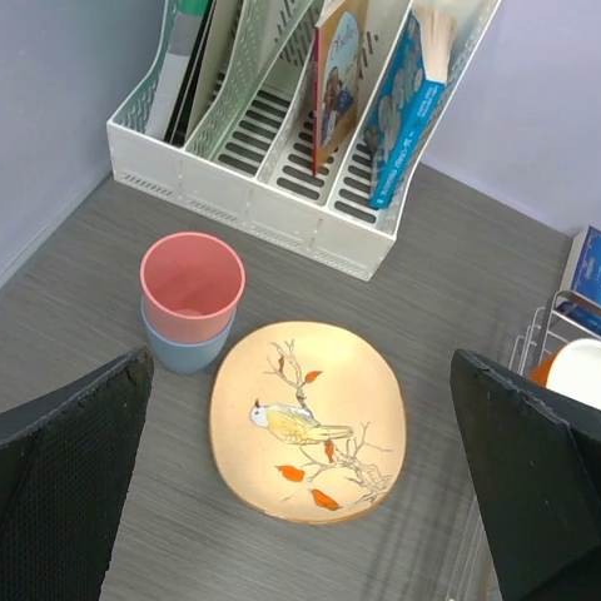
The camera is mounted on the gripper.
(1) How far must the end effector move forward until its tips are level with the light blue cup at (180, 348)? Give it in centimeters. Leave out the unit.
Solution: 15.0
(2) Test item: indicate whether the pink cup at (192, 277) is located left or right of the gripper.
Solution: left
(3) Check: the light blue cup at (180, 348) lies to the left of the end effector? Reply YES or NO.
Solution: YES
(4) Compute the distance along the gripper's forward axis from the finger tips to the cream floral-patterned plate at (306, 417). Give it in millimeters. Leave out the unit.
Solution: 144
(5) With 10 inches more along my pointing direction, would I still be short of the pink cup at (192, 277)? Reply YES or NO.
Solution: NO
